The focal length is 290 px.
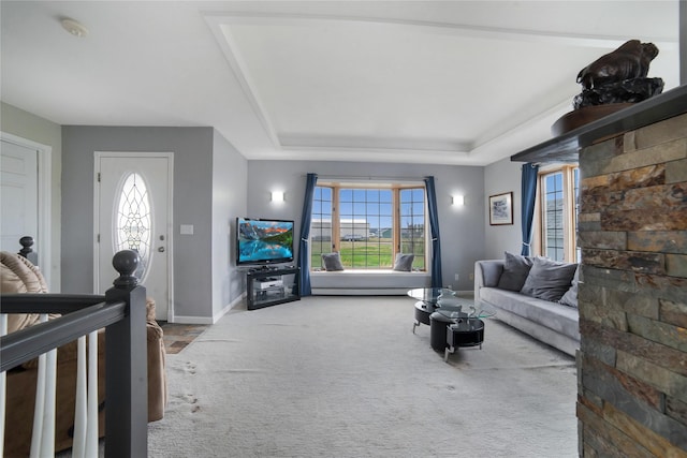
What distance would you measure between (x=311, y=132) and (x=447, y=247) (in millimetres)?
3115

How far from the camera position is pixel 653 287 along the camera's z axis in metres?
0.77

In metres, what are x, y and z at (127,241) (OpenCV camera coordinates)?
(-2.66, 0.16, 3.57)

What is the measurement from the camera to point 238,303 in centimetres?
449

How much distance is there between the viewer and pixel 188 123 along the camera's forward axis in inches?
135

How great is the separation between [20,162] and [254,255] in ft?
8.82

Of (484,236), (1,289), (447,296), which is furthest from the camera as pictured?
(484,236)

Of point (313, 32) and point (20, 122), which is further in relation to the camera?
point (20, 122)

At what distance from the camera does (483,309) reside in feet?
9.16

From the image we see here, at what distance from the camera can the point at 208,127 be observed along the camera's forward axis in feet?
11.5

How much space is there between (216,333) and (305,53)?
2.93m

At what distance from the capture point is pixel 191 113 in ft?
10.2

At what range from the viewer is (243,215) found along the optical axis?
484 cm

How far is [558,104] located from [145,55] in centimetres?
371

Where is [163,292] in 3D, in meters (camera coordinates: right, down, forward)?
(-2.20, 0.78, 3.56)

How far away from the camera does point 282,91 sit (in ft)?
9.92

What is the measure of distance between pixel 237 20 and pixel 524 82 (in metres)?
2.61

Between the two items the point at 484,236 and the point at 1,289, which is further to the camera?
the point at 484,236

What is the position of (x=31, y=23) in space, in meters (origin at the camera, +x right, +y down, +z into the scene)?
(-1.96, -1.30, 1.83)

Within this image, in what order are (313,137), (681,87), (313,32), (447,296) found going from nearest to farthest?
(681,87) < (313,32) < (447,296) < (313,137)

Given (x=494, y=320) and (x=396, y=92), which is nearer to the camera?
(x=396, y=92)

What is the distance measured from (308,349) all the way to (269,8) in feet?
8.76

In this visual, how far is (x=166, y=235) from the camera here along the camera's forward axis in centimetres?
354
